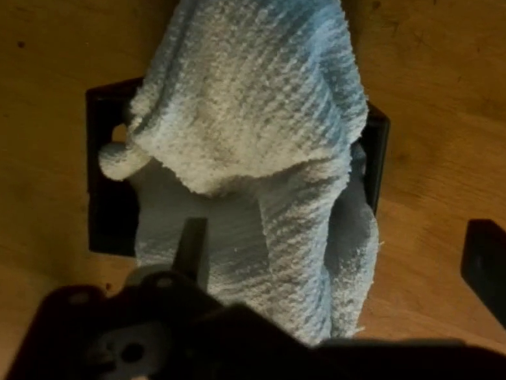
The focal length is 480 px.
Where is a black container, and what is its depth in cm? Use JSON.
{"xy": [113, 225], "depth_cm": 23.2}
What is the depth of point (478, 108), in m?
0.32
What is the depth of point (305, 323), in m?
0.20
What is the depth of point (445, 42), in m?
0.31
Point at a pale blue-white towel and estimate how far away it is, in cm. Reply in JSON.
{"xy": [246, 82], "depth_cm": 18.0}
